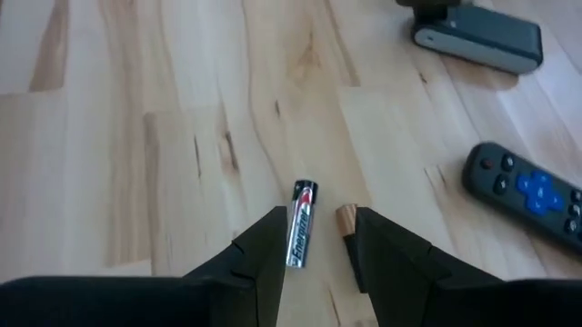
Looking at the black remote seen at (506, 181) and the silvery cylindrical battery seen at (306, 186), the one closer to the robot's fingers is the silvery cylindrical battery.
